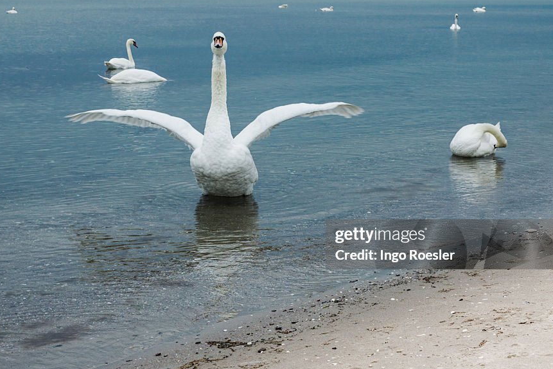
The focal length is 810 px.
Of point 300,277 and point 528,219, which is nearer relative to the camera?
point 300,277

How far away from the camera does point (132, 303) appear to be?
9065 millimetres

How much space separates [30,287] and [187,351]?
289cm

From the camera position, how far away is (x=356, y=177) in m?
15.0

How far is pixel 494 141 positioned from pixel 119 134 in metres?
8.90

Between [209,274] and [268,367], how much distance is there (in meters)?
3.08

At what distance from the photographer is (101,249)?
11.0 metres

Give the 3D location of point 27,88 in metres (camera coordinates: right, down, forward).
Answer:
(-9.15, -3.54, 29.51)

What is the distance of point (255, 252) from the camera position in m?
10.8

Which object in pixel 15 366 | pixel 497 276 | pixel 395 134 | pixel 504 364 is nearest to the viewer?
pixel 504 364

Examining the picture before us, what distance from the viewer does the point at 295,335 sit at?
7.83 metres

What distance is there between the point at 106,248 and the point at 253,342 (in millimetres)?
3924

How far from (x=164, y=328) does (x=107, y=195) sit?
5.90m

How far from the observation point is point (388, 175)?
15.2m

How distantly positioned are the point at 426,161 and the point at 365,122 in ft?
16.8

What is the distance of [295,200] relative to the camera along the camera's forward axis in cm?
1332

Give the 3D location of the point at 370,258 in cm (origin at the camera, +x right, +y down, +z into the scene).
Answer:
(123, 97, 1058)

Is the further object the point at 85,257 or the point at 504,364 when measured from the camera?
the point at 85,257

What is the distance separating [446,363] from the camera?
6.59m

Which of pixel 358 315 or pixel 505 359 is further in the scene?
pixel 358 315

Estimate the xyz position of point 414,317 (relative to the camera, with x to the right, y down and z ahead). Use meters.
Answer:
(1.36, 1.31, 8.01)

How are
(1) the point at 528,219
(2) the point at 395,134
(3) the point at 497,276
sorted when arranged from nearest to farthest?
(3) the point at 497,276
(1) the point at 528,219
(2) the point at 395,134

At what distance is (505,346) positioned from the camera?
6.79 metres
